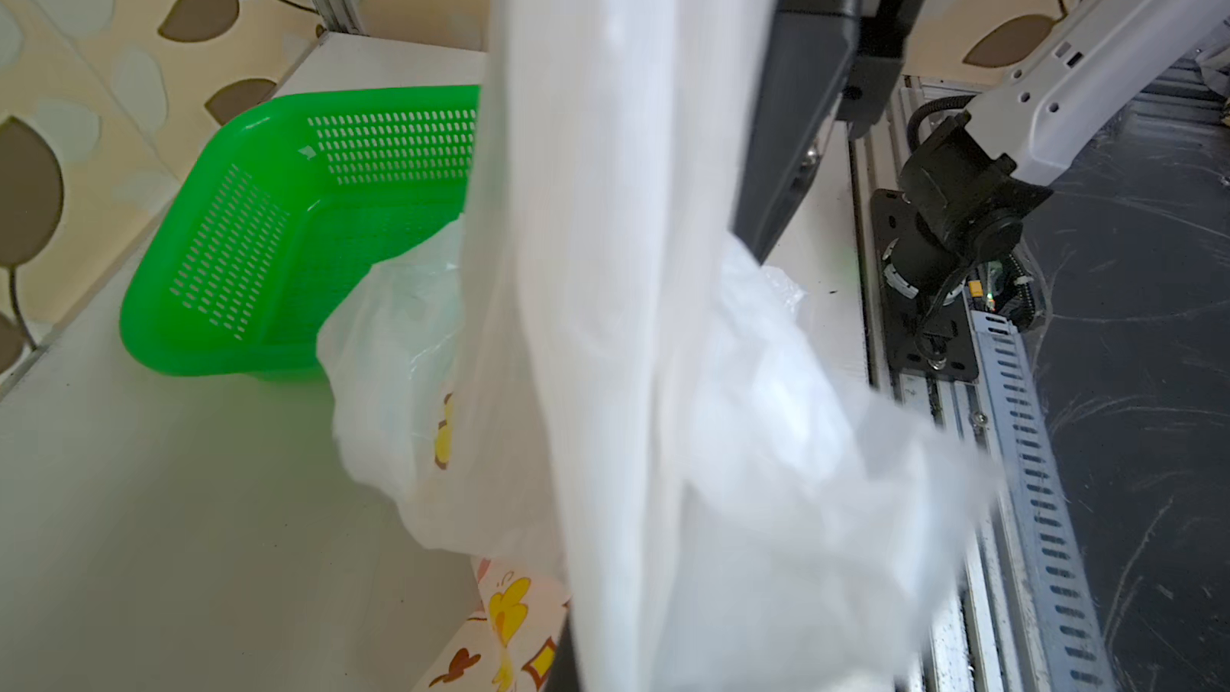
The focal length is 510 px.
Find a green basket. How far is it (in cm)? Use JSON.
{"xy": [327, 179], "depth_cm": 51.6}
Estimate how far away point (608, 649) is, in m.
0.07
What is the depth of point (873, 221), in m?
0.52
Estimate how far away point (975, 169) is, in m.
0.36
